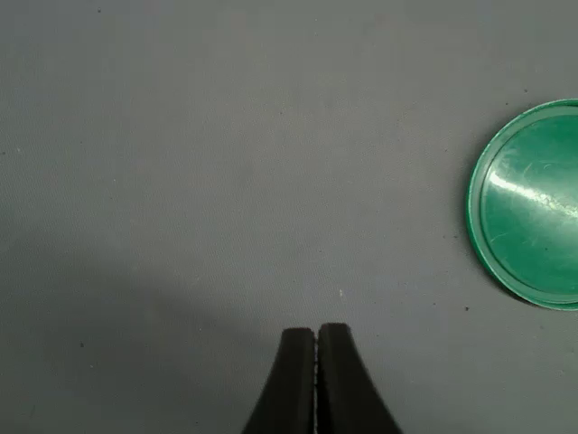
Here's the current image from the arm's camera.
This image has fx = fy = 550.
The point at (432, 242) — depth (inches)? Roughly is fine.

~9 inches

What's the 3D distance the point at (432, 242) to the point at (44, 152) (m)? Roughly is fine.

~0.17 metres

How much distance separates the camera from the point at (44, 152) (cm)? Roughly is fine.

~24 centimetres

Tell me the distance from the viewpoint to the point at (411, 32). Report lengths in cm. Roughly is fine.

~24 centimetres

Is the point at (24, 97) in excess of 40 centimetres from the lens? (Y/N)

N

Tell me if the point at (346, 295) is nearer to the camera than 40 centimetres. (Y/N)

Y

